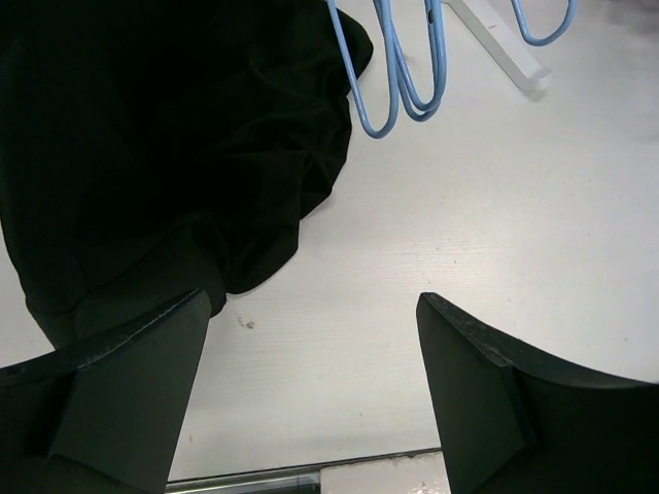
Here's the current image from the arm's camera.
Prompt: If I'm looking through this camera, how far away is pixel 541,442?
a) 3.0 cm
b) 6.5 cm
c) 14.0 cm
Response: b) 6.5 cm

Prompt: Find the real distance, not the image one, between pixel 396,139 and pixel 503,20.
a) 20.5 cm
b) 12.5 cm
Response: a) 20.5 cm

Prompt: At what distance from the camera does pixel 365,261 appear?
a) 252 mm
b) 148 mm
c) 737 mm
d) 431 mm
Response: d) 431 mm

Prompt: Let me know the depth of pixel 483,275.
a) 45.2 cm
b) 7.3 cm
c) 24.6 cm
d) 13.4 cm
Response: a) 45.2 cm

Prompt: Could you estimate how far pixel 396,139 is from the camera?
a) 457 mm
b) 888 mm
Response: a) 457 mm

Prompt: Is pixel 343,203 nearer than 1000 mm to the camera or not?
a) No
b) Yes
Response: b) Yes

